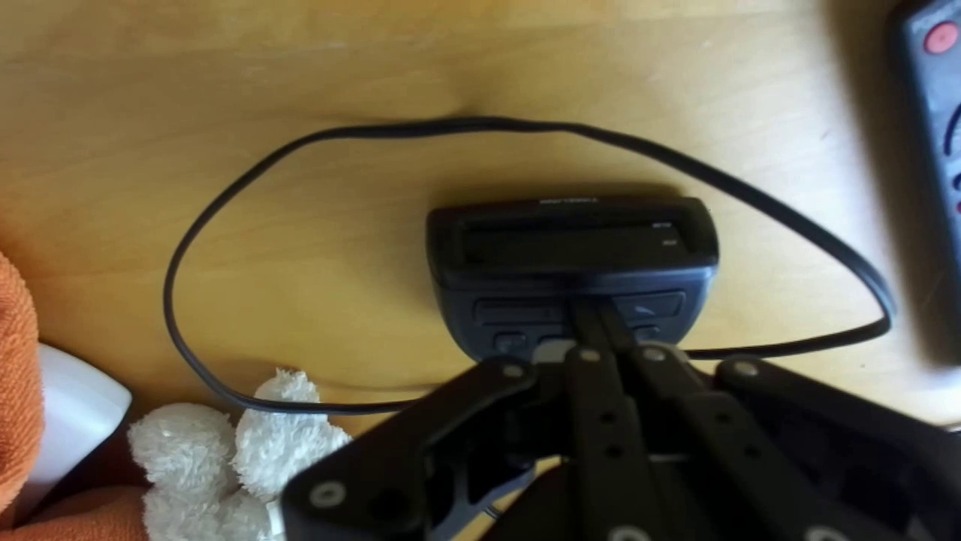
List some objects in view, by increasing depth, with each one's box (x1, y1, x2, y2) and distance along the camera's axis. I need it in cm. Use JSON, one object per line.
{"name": "black electronic device", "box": [426, 196, 718, 361], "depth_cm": 17.8}
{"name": "black electronic device", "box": [162, 116, 896, 415], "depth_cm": 18.0}
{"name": "white plastic object", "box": [17, 344, 131, 517], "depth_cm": 21.9}
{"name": "white fluffy toy", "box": [128, 370, 350, 541], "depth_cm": 22.4}
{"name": "orange towel", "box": [0, 255, 147, 541], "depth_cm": 22.8}

